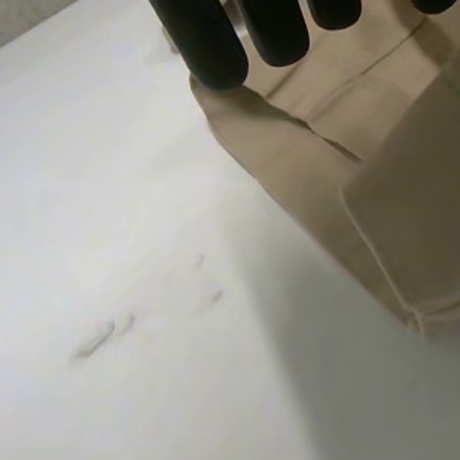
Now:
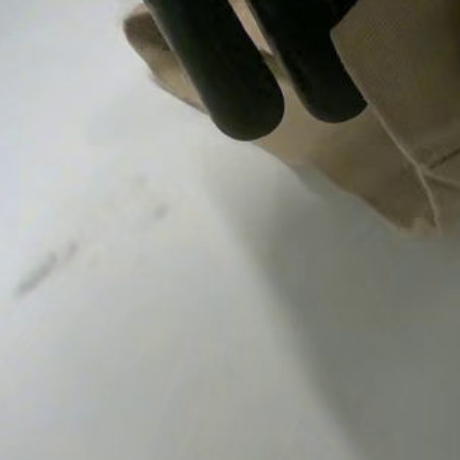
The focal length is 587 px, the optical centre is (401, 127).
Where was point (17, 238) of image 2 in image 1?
[80, 301]
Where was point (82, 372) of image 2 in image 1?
[126, 458]
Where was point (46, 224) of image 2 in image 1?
[109, 290]
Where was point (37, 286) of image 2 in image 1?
[94, 356]
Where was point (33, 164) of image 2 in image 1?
[103, 225]
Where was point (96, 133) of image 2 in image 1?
[164, 202]
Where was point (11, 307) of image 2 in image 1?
[67, 373]
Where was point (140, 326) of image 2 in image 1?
[186, 418]
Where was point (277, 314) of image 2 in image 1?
[320, 430]
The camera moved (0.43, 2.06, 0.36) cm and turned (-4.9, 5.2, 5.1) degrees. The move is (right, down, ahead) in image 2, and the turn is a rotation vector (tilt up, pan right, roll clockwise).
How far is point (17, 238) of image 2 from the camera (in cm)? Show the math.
Same point in image 1: (80, 301)
Lens distortion: too large to triangulate
Depth by eye ≈ 23.6 cm
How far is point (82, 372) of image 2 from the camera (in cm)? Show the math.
Same point in image 1: (126, 458)
Lens distortion: too large to triangulate
Depth by eye ≈ 17.8 cm
